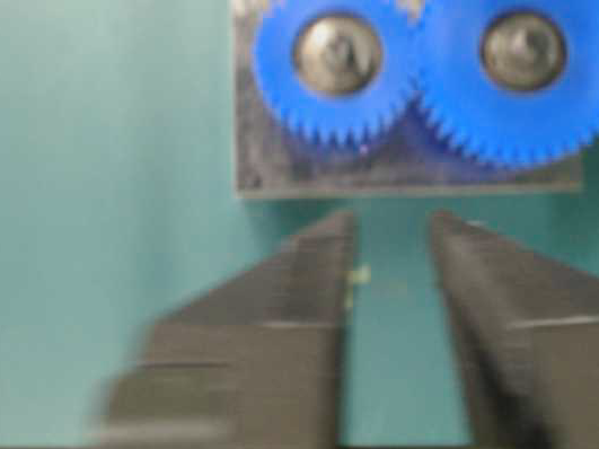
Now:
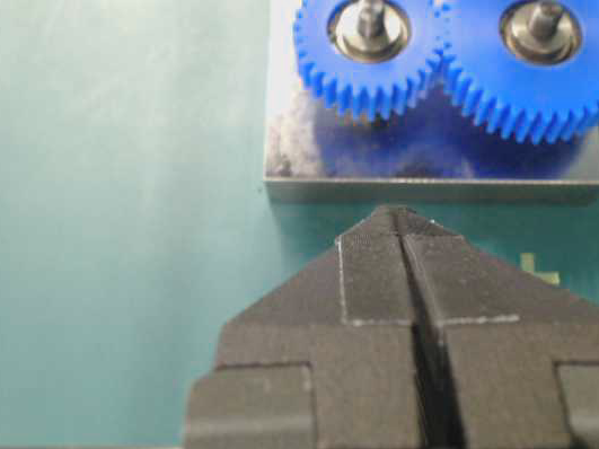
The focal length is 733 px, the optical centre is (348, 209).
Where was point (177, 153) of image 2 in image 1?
[143, 148]
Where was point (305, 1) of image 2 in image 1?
[265, 18]
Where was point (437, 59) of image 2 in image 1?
[410, 90]
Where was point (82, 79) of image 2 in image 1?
[32, 62]
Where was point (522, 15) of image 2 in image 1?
[504, 38]
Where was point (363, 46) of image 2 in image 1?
[331, 80]
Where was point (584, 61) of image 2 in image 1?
[568, 88]
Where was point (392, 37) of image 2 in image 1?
[361, 69]
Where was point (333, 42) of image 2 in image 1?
[298, 69]
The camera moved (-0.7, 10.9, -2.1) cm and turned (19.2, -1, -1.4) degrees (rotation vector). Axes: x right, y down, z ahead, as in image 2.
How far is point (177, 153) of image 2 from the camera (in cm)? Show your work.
Match in image 1: (143, 148)
Lens distortion: small
With the camera's turn undone = (143, 148) rotated by (-19.2, 1, 1.4) degrees = (150, 392)
Parallax in y = 392 - 153 = 239 px
Pixels from centre = 392 - 209 = 183 px
Depth = (focal length * move down - pixels from centre * move ahead) / parallax = (733 * 10.9 - 183 * (-2.1)) / 239 = (7989.7 - (-384.3)) / 239 = 8374 / 239 = 35.0 cm
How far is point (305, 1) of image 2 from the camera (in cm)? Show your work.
Match in image 1: (265, 18)
Lens distortion: small
With the camera's turn undone = (265, 18) rotated by (-19.2, 1, 1.4) degrees = (282, 266)
Parallax in y = 266 - 1 = 265 px
Pixels from centre = 266 - 209 = 57 px
Depth = (focal length * move down - pixels from centre * move ahead) / parallax = (733 * 10.9 - 57 * (-2.1)) / 265 = (7989.7 - (-119.7)) / 265 = 8109.4 / 265 = 30.6 cm
